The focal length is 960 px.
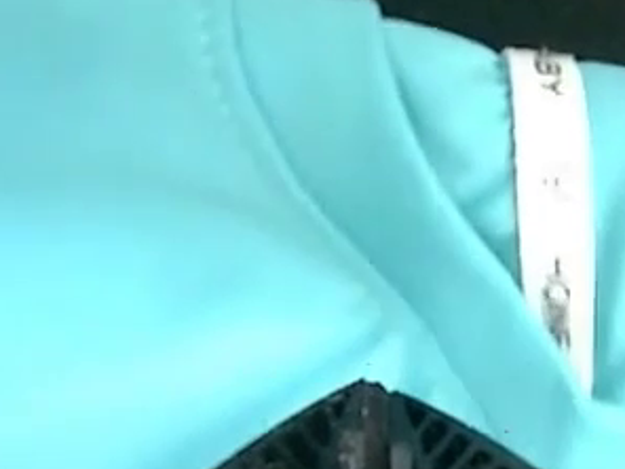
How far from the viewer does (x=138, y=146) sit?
0.498 feet

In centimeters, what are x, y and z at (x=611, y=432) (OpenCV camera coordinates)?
(4.5, 3.0, 14.0)

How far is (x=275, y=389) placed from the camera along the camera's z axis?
0.487ft

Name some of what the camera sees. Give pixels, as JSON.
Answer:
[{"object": "teal shirt", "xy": [81, 288]}]

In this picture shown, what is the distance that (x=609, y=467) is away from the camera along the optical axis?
0.142 metres

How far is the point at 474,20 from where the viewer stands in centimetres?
16.0

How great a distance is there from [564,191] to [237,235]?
5.0cm

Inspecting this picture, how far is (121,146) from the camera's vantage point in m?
0.152

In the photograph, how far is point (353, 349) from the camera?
0.484ft

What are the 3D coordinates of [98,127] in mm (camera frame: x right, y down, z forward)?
(-32, -16, 152)

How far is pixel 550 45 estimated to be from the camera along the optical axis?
0.524 ft

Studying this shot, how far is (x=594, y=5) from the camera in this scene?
0.518ft
